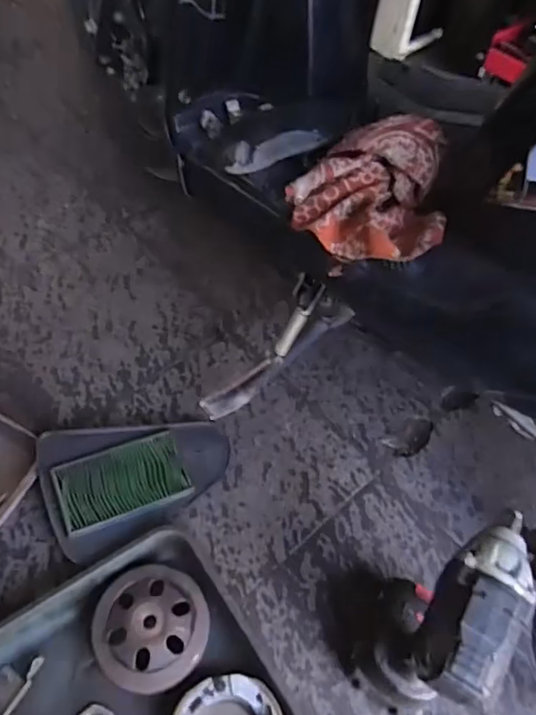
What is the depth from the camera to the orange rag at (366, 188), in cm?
47.8
